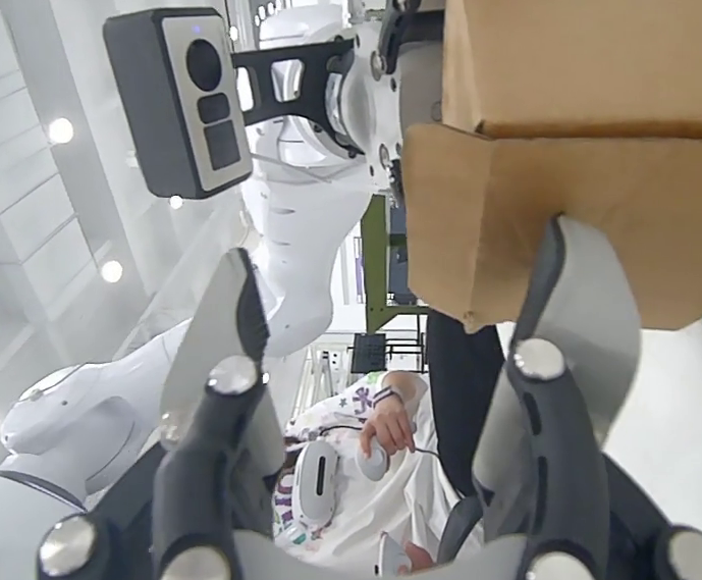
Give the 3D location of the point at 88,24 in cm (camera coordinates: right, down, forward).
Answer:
(-270.9, -270.9, 490.2)

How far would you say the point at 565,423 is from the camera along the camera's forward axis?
7.3 cm

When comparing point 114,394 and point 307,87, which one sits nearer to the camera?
point 307,87

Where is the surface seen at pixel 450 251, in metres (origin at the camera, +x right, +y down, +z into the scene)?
(0.026, -0.011, 0.126)

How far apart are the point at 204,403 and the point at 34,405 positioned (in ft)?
1.904

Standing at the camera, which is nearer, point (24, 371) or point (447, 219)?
point (447, 219)

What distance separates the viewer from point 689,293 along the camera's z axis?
124mm

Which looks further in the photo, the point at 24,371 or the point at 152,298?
the point at 152,298

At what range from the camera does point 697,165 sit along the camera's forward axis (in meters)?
0.088

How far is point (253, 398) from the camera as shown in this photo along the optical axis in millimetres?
89

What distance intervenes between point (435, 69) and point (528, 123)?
9.5 cm

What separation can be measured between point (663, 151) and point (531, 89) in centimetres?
2.9

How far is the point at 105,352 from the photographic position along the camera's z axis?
5521 millimetres

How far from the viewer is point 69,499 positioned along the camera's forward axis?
48.5 cm

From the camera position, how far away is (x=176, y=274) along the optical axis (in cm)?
645.7

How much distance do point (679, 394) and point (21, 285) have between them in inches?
223.06

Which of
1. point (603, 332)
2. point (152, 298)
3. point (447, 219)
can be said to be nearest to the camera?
point (603, 332)

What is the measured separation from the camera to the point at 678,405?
6.53 inches

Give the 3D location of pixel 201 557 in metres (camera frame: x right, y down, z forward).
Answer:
(-0.018, 0.032, 0.062)

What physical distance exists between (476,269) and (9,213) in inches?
218.17

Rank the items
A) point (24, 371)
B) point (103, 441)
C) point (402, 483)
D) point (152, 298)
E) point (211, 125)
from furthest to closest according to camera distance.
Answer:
point (152, 298)
point (24, 371)
point (402, 483)
point (103, 441)
point (211, 125)

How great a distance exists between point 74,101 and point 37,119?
0.388 metres

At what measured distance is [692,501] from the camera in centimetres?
16.0
